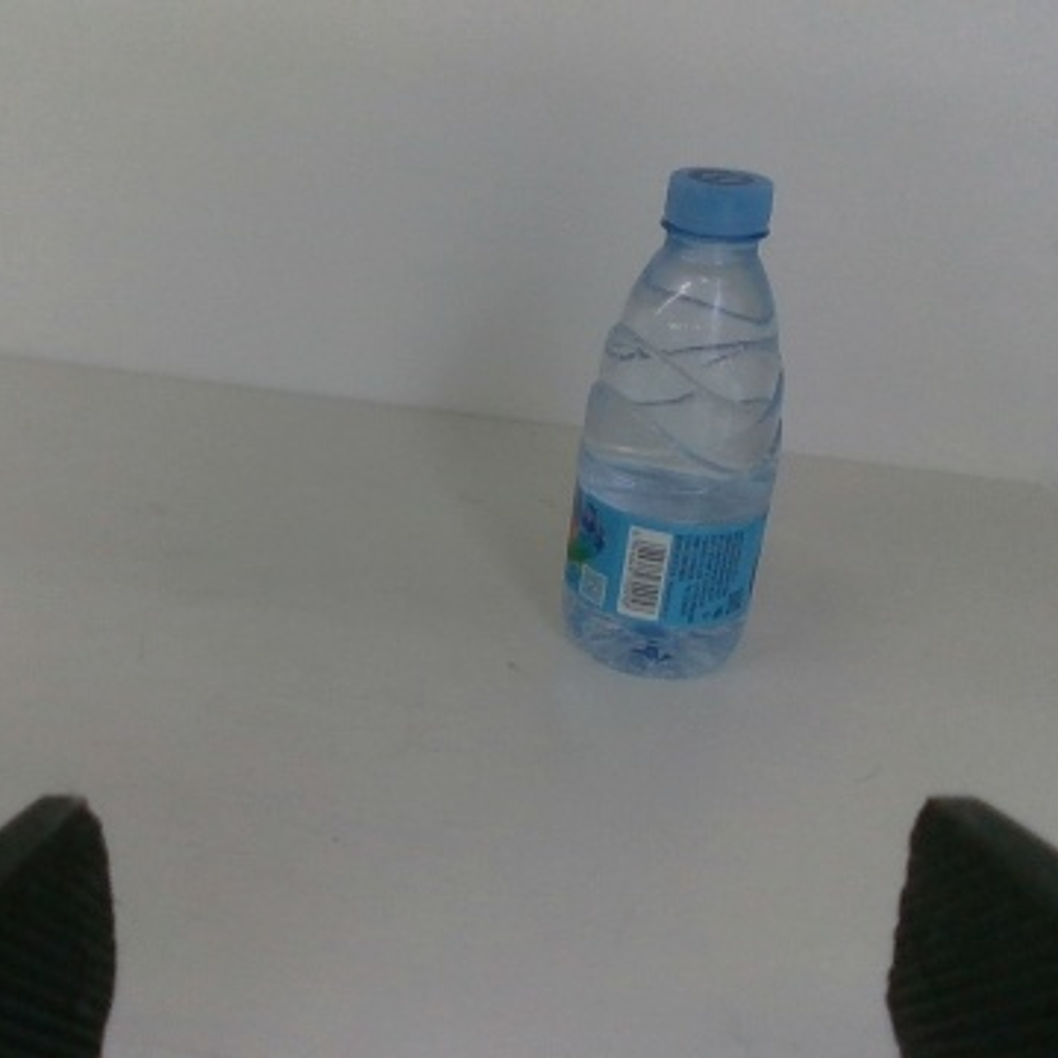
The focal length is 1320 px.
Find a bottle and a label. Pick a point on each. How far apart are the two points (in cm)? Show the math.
Bottle: pixel (683, 436), depth ~ 41.8 cm
Label: pixel (662, 571), depth ~ 44.0 cm
Difference across the image ~ 4.3 cm
Depth difference = 44.0 - 41.8 = 2.2 cm
Total distance = sqrt(difference across the image**2 + depth difference**2) = sqrt(4.3**2 + 2.2**2) = 4.8 cm
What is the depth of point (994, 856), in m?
0.101
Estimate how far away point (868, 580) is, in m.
0.552
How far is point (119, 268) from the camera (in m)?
0.653
